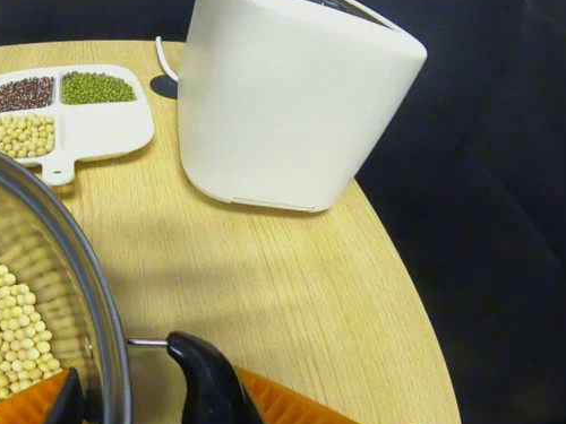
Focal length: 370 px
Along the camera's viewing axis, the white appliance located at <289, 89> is 0.17 m out.
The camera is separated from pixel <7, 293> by 0.13 m.
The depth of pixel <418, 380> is 0.20 m.
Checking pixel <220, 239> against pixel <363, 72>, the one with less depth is pixel <363, 72>.
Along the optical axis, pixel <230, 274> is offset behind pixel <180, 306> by 0.03 m.
